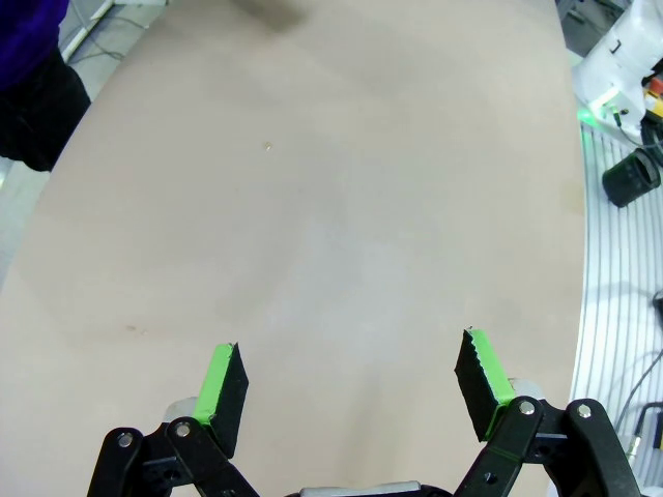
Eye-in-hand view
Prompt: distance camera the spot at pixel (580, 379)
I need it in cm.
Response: 46.7 cm

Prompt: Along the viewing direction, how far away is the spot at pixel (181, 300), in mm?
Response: 315 mm

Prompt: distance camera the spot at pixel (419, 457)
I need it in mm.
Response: 289 mm

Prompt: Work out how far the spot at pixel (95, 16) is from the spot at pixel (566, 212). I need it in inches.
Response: 86.8 in

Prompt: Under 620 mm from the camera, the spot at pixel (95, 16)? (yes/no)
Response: no

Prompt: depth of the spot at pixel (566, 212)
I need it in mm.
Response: 382 mm

